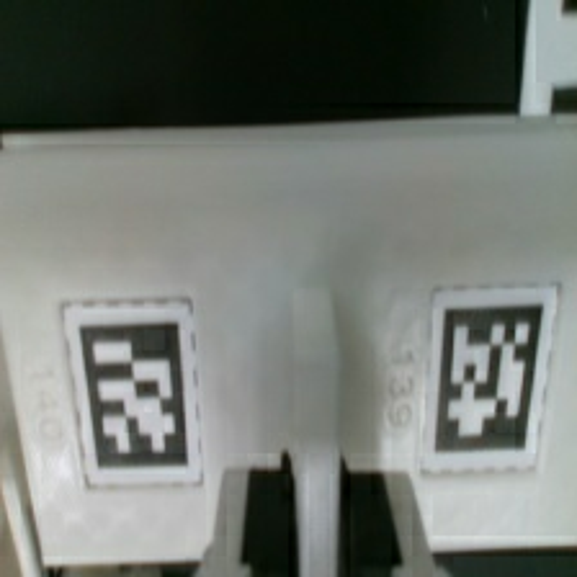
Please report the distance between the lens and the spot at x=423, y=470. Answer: Around 12.1 centimeters
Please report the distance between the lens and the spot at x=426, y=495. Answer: Around 12.3 centimeters
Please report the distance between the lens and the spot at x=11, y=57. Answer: Around 13.9 centimeters
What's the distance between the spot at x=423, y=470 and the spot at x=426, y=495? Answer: Around 0.5 centimeters
